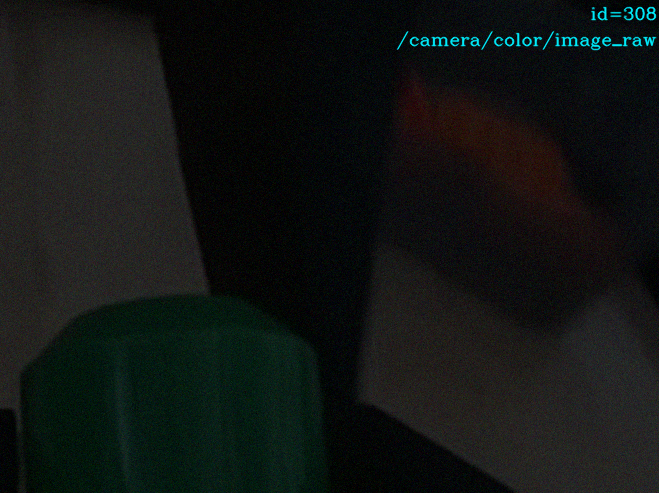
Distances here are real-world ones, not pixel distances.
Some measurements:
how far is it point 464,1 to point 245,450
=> ~52.1 centimeters
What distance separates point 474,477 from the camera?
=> ~9.1 centimeters
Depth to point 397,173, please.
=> ~48.1 centimeters
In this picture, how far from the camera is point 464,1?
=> ~58.6 centimeters
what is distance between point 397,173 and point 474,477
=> ~39.3 centimeters
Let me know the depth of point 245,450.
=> ~8.8 centimeters
